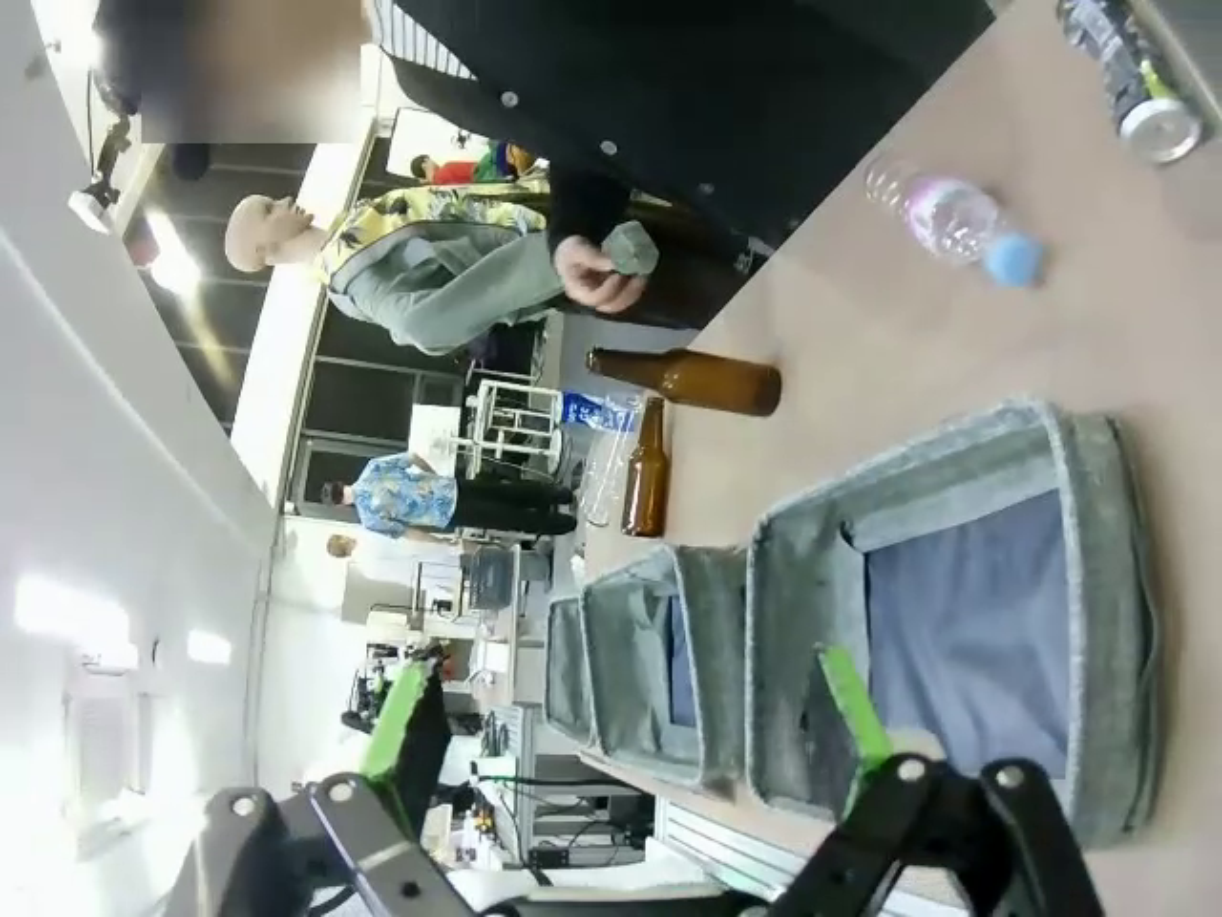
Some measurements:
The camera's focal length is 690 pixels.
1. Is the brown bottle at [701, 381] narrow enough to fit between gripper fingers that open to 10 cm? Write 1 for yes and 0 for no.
1
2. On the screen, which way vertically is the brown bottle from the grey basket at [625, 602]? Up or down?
up
